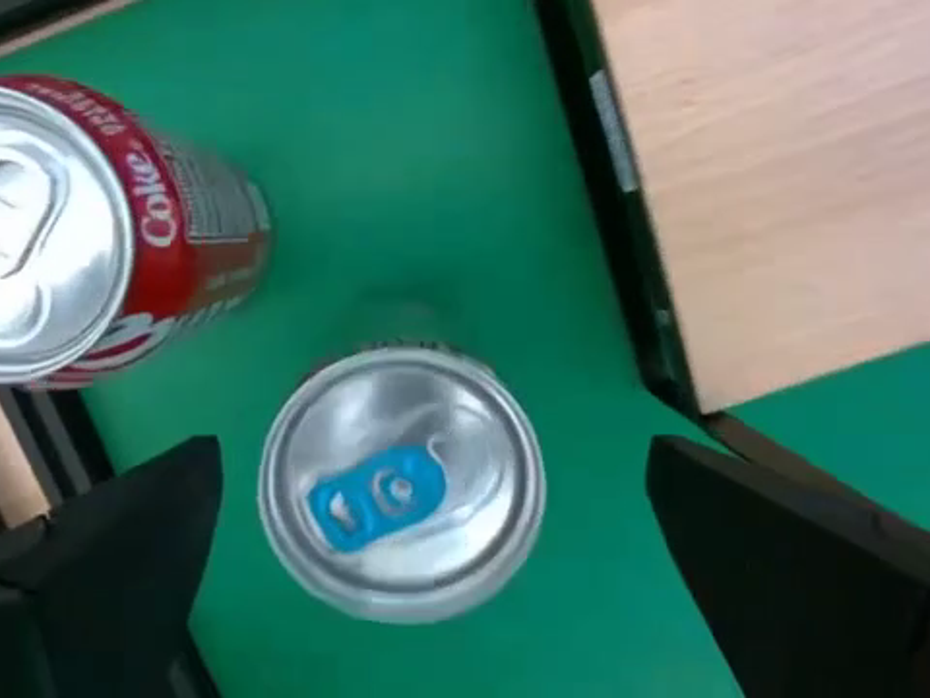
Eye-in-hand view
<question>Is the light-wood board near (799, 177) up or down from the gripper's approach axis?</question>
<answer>The gripper should go up.</answer>
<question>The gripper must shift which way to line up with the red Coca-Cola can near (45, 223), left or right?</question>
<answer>I'd say left.</answer>
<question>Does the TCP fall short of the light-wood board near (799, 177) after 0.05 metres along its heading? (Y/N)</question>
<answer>Y</answer>
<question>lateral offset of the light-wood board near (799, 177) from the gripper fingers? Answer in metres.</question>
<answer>0.112 metres to the right, approximately.</answer>
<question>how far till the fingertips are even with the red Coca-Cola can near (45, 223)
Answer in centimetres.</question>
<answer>0.8 centimetres from the fingertips.</answer>
